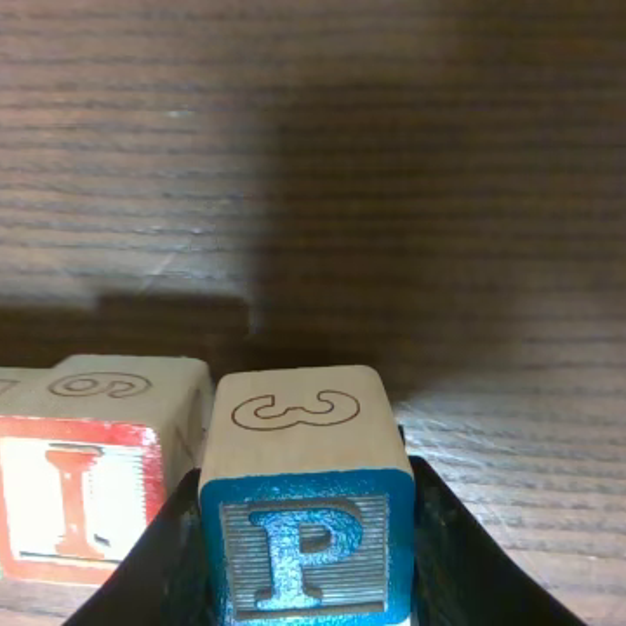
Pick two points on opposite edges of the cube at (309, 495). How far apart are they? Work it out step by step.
Real size ≈ 2.9 cm
Opposite edges: (200, 495), (412, 495)
Size in pixels = 412 - 200 = 212 px
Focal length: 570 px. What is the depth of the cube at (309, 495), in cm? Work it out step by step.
Distance from the camera = focal length · real size / size in pixels = 570 · 2.9 / 212 = 7.8 cm
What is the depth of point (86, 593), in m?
0.132
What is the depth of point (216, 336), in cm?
11.3
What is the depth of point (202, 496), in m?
0.077
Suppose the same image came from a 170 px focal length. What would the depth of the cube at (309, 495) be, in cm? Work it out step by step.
Distance from the camera = focal length · real size / size in pixels = 170 · 2.9 / 212 = 2.3 cm
